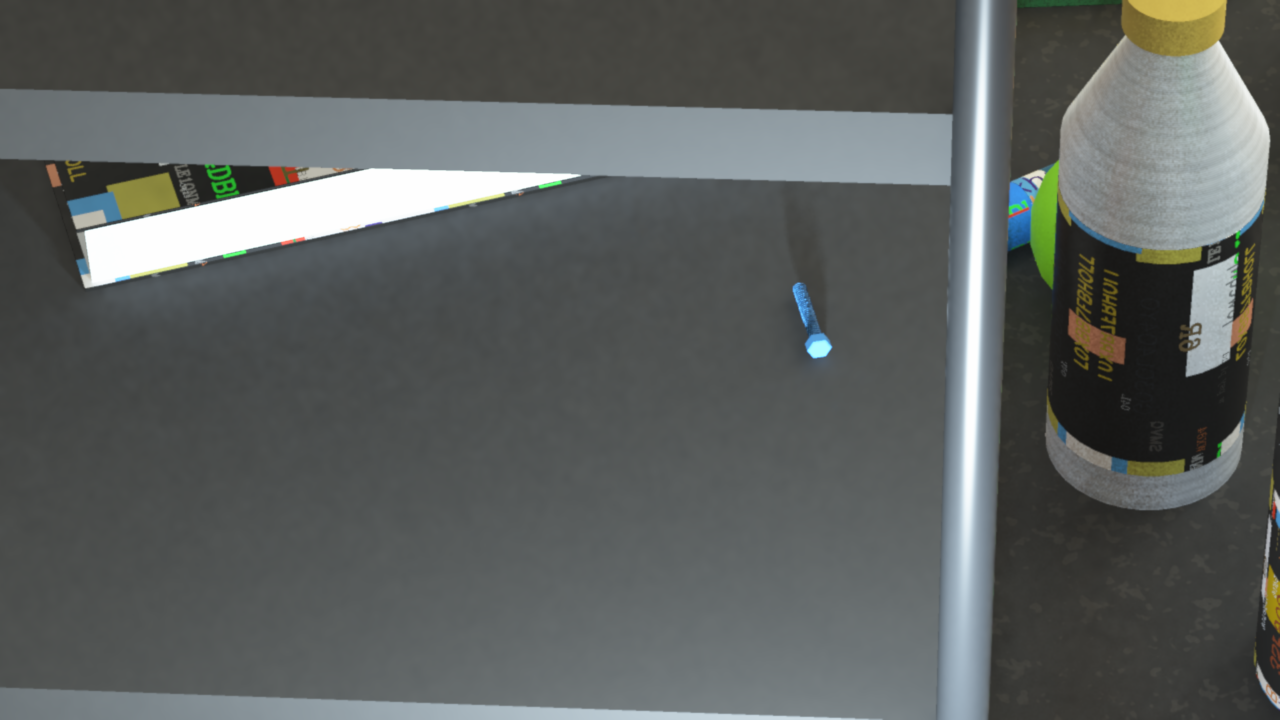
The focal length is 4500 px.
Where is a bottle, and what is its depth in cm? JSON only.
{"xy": [1156, 264], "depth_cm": 134.1}
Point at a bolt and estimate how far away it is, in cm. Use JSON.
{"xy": [810, 321], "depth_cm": 98.3}
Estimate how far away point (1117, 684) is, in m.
1.359
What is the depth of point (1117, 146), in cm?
132.5
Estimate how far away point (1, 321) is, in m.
0.995
